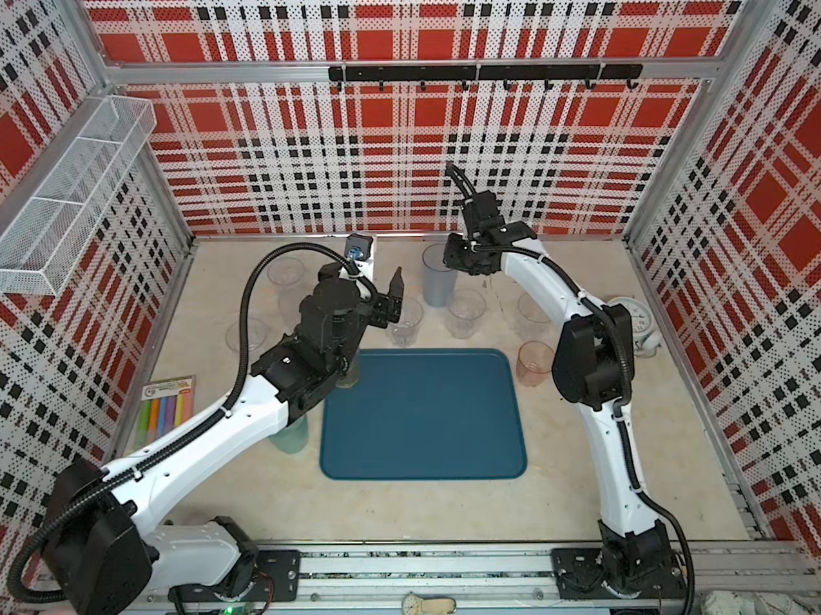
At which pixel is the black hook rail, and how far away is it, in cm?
(588, 73), 90.3 cm
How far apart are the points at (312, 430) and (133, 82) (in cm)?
77.1
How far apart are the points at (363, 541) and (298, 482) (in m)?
0.154
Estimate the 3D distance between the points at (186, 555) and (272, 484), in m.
0.308
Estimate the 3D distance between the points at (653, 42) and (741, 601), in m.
0.944
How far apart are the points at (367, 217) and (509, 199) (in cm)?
37.5
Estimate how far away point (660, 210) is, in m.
1.151
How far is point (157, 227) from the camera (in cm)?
115.3
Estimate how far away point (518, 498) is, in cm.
83.1
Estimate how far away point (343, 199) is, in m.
1.205
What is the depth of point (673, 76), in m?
0.942
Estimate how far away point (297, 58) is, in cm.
91.2
